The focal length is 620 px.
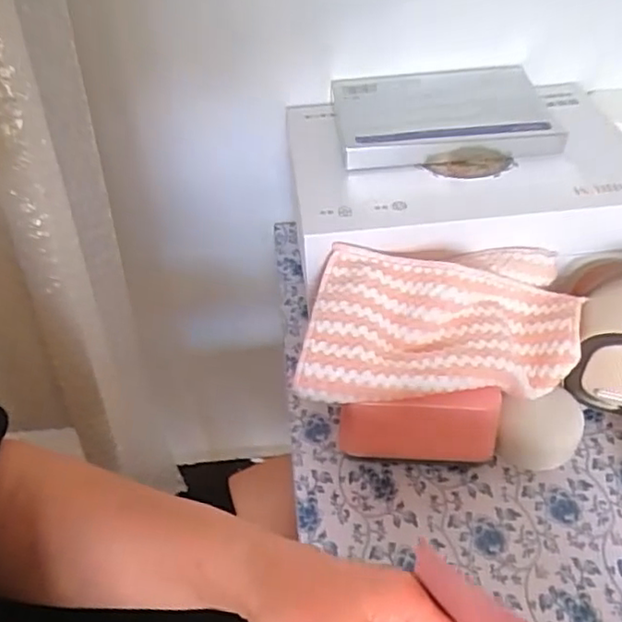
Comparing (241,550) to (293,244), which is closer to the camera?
(241,550)

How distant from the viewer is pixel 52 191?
0.403 metres

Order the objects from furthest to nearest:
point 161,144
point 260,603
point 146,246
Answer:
point 146,246
point 161,144
point 260,603

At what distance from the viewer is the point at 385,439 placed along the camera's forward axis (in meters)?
0.441

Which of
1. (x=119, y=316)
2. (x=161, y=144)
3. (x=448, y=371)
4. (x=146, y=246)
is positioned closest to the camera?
(x=448, y=371)

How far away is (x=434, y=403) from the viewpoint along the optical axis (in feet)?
1.374

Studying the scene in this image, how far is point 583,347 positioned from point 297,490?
236 mm

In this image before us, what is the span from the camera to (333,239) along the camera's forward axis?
0.464 m

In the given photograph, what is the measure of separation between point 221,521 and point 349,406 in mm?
151

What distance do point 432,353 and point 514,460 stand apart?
11.1cm

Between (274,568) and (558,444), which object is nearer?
(274,568)

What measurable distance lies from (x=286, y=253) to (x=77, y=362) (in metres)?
0.273

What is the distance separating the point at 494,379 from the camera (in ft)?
1.386

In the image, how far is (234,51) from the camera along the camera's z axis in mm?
613

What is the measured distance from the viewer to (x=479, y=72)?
0.581 m

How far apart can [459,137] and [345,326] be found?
201mm

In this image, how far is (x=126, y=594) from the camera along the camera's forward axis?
1.027 ft

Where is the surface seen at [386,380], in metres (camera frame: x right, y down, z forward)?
(0.050, 0.047, 0.412)

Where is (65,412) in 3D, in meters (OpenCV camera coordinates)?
(-0.190, 0.078, 0.478)

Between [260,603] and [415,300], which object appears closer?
[260,603]

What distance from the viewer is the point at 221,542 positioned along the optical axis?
0.289 metres

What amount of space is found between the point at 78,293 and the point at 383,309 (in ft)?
0.709

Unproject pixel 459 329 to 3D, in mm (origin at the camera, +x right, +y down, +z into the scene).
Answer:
(108, 14, 450)
